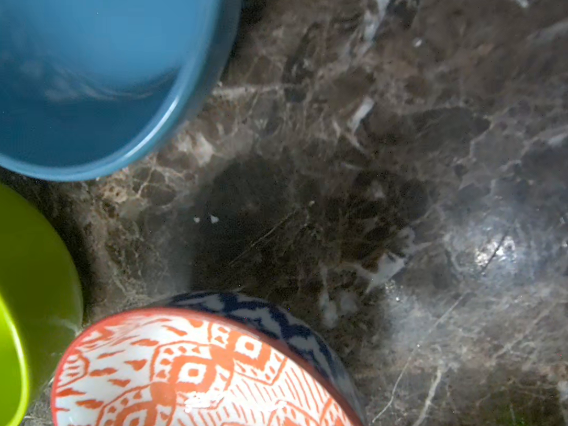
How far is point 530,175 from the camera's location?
0.372 feet

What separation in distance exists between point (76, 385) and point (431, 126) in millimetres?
148

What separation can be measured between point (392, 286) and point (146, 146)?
9.8 centimetres

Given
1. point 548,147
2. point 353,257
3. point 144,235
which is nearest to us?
point 548,147

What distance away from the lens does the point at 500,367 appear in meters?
0.13

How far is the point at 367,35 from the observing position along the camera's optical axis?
0.385 ft

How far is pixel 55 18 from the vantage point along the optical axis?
0.457ft

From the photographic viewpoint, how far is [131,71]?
0.14 meters

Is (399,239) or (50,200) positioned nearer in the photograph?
(399,239)

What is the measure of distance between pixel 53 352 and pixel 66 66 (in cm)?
10.2

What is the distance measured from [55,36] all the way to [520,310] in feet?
0.64

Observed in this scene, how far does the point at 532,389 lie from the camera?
13.0cm

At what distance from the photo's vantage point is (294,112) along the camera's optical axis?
13.0 cm

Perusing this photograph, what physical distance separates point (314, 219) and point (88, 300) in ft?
0.41

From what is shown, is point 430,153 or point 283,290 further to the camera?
point 283,290

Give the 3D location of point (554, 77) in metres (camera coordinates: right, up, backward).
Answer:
(0.082, 0.038, -0.106)

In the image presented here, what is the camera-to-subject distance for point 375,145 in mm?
125

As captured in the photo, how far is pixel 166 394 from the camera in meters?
0.16

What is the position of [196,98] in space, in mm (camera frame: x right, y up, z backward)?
(-23, 28, -99)

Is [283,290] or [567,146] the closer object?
[567,146]

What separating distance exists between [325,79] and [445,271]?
0.08 meters

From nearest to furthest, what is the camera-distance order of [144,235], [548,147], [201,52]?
1. [201,52]
2. [548,147]
3. [144,235]

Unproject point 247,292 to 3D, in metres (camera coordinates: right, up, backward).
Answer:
(-0.016, -0.034, -0.156)
